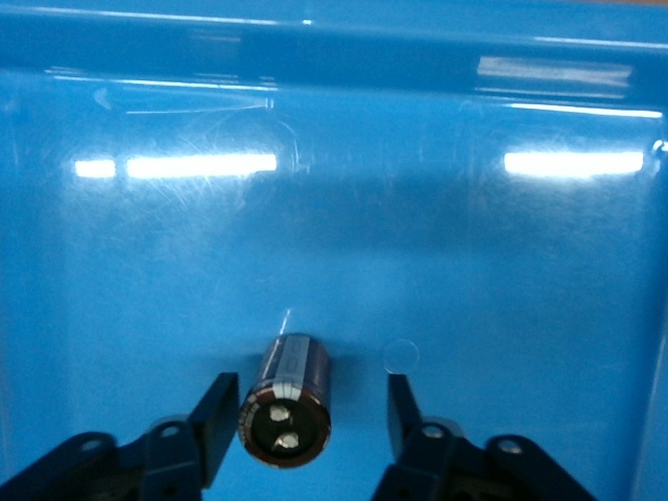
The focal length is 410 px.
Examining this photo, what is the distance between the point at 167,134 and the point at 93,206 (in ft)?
0.138

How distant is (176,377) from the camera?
0.174 m

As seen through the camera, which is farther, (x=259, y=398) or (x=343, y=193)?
(x=343, y=193)

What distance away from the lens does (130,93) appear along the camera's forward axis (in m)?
0.154

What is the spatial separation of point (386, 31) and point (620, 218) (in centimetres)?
12.3

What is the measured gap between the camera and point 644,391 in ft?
0.593

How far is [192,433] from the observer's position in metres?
0.115

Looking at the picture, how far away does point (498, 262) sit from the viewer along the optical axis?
170mm

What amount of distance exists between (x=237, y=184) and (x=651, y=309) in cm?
18.5

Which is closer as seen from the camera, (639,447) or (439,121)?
(439,121)

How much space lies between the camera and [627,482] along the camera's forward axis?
188 mm

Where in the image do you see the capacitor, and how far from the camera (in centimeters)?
[285, 400], 12.7 centimeters

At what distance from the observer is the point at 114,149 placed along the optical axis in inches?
6.19

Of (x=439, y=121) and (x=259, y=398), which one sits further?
(x=439, y=121)

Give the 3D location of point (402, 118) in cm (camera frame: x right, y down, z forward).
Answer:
(2.6, -5.4, 15.8)

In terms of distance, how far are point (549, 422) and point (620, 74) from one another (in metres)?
0.146

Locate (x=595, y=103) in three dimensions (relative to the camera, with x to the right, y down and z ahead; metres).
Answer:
(0.102, -0.060, 0.158)

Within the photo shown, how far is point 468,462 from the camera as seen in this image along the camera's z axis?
0.352 feet
